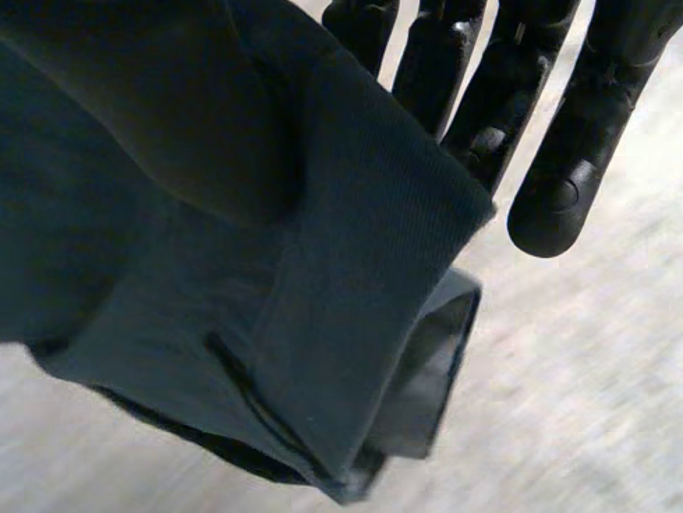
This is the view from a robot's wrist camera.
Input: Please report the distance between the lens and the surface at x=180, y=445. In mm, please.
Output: around 568mm
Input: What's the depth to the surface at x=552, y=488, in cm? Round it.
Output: around 53cm
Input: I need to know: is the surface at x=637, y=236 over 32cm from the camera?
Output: yes
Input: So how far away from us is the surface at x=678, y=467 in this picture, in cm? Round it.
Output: around 53cm
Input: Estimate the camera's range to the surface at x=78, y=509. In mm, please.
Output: around 546mm
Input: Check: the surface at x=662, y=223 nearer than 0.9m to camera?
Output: yes
